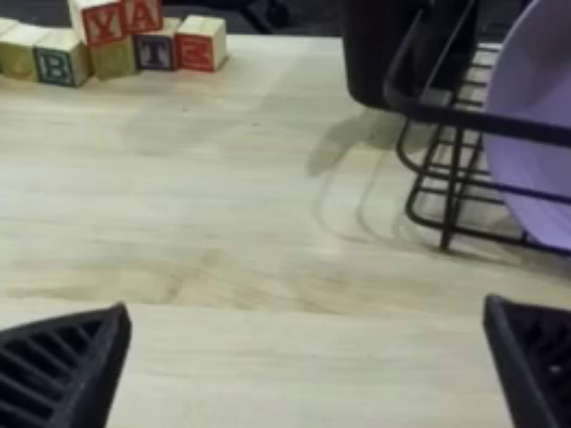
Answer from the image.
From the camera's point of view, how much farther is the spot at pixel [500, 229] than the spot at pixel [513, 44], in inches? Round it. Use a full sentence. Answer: In this image, the spot at pixel [500, 229] is behind the spot at pixel [513, 44] by roughly 3 inches.
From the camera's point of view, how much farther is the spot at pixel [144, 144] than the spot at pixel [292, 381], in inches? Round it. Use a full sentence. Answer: In this image, the spot at pixel [144, 144] is behind the spot at pixel [292, 381] by roughly 6 inches.
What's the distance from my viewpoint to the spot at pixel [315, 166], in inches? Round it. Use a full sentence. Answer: Measured from the camera, the spot at pixel [315, 166] is 20 inches away.
